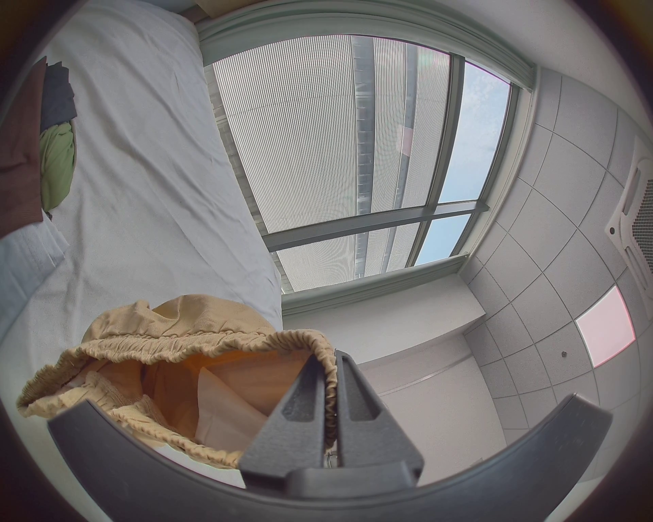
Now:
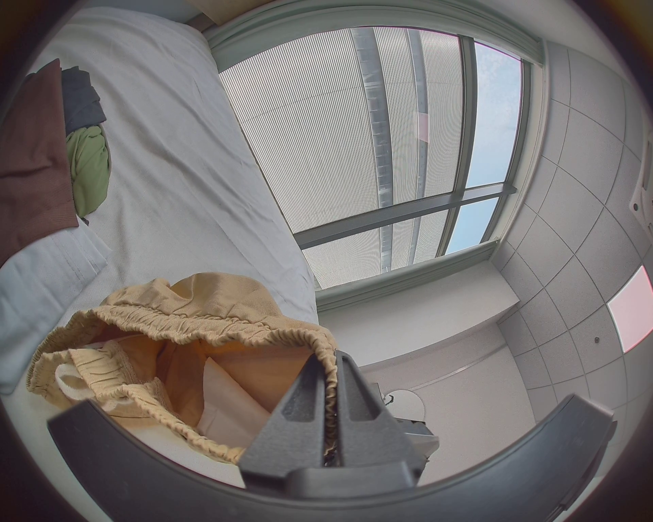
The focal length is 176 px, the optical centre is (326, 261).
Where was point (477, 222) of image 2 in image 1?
[447, 236]
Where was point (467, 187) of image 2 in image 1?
[440, 202]
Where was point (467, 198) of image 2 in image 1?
[439, 213]
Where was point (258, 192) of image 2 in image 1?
[227, 191]
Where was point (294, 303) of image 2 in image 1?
[255, 307]
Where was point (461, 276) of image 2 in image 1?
[428, 287]
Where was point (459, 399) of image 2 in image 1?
[424, 406]
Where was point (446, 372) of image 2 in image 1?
[411, 380]
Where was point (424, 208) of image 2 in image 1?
[399, 219]
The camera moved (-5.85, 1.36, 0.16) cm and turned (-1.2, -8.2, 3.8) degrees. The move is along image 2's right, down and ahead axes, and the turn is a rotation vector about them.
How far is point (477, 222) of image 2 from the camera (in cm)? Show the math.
Same point in image 1: (447, 236)
Lens distortion: too large to triangulate
Depth by eye: about 175.1 cm
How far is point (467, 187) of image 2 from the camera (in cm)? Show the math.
Same point in image 1: (440, 202)
Lens distortion: too large to triangulate
Depth by eye: about 146.5 cm
